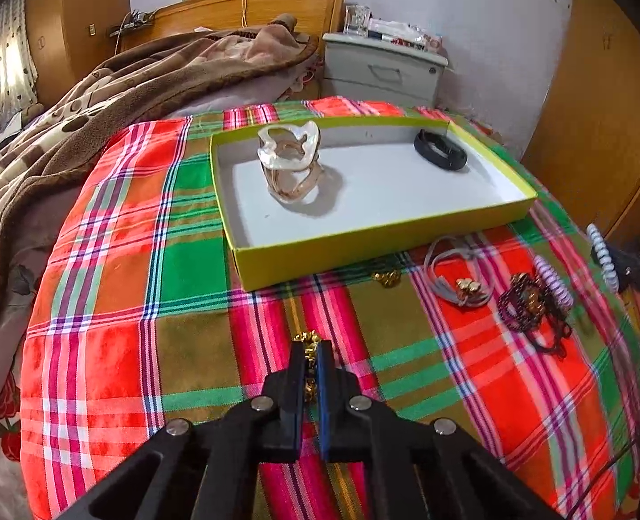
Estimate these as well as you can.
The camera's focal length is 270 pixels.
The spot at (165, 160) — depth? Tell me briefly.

I'd estimate 23.5 centimeters.

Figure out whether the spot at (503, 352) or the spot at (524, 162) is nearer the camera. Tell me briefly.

The spot at (503, 352), I think.

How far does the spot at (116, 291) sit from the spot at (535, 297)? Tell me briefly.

Around 28.2 centimeters, point to point.

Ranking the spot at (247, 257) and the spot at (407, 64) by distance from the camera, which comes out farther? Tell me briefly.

Probably the spot at (407, 64).

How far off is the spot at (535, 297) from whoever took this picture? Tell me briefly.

It's 14.7 centimeters away.

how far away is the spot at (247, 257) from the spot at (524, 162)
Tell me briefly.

Around 156.0 centimeters.

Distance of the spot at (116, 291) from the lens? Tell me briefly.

It's about 14.0 centimeters away.

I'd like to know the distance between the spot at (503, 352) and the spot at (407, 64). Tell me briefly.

About 88.7 centimeters.

